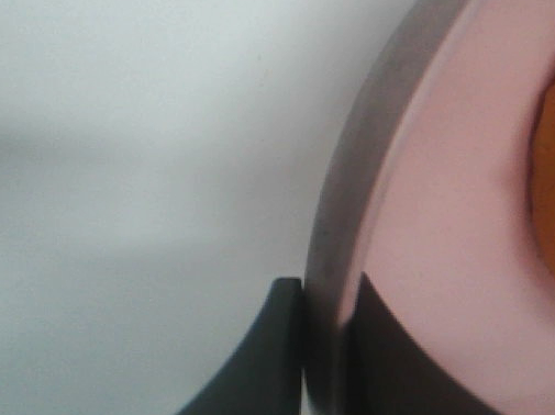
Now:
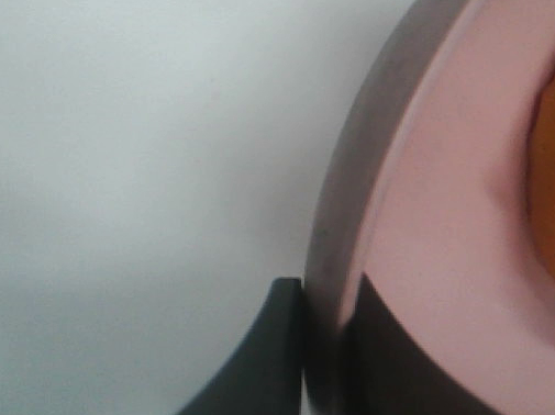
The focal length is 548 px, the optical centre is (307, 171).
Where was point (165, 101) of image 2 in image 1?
[210, 95]
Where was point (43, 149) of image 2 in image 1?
[111, 169]
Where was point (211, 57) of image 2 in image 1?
[245, 40]
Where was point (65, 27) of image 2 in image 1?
[102, 50]
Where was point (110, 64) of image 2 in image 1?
[151, 73]
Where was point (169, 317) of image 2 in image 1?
[256, 288]
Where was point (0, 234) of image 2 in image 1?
[93, 252]
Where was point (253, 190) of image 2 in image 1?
[309, 158]
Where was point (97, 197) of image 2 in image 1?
[169, 199]
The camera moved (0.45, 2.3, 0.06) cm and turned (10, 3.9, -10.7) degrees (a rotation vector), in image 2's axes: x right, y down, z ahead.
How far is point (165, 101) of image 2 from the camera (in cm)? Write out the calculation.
Same point in image 1: (210, 95)
Lens distortion: small
With the camera's turn undone = (210, 95) rotated by (-10, -3.9, 10.7) degrees = (180, 170)
Disparity in y = 170 - 101 = 69 px
Pixels from centre = 170 - 171 = -1 px
Depth = (focal length * move down - pixels from centre * move ahead) / disparity = (548 * 2.3 - (-1) * 0.06) / 69 = (1260.4 - (-0.06)) / 69 = 1260.46 / 69 = 18.3 cm
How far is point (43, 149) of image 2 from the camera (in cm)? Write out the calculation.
Same point in image 1: (111, 169)
Lens distortion: small
With the camera's turn undone = (111, 169) rotated by (-10, -3.9, 10.7) degrees = (61, 225)
Disparity in y = 225 - 149 = 76 px
Pixels from centre = 225 - 171 = 54 px
Depth = (focal length * move down - pixels from centre * move ahead) / disparity = (548 * 2.3 - 54 * 0.06) / 76 = (1260.4 - 3.24) / 76 = 1257.16 / 76 = 16.5 cm
